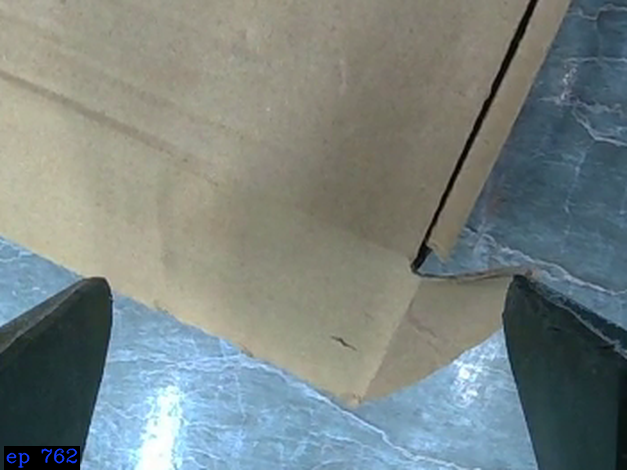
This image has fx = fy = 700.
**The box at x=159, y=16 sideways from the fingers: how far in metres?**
left by 0.029 m

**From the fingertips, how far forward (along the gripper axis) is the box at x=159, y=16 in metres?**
about 0.041 m

